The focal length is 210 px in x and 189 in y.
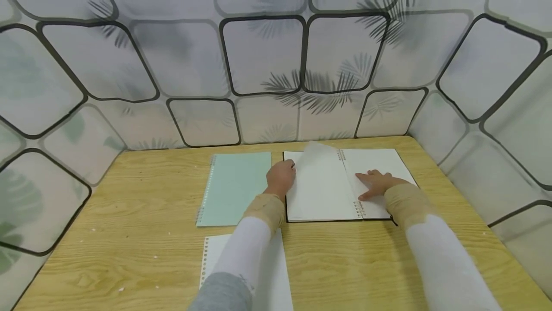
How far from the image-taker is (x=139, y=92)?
0.542 m

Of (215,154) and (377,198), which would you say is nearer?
(377,198)

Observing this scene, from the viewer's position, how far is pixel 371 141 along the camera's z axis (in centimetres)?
69.8

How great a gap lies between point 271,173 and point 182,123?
33.6 centimetres

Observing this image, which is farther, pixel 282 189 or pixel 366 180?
pixel 366 180

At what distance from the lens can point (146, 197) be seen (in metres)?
0.554

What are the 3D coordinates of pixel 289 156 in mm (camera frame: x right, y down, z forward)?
(43, 3, 650)

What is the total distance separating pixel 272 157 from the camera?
64.6 cm

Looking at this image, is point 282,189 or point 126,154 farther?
point 126,154

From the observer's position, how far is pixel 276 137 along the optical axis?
27.72 inches

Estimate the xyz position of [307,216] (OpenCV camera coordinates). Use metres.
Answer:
(0.080, 0.168, 0.508)

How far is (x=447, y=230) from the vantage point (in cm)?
31.7

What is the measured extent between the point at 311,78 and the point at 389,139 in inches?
14.55

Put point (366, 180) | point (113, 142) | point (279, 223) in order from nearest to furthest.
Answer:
point (279, 223), point (366, 180), point (113, 142)

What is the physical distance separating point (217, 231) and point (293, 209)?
190 millimetres

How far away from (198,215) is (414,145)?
0.700 m

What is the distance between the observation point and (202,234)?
48.1 centimetres

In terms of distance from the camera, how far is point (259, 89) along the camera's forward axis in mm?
568

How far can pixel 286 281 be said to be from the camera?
1.377 feet

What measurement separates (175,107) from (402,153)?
70.6cm

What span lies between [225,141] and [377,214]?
50.0 cm

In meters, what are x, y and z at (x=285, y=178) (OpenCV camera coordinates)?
(0.025, 0.064, 0.504)

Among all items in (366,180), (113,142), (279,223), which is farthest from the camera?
(113,142)
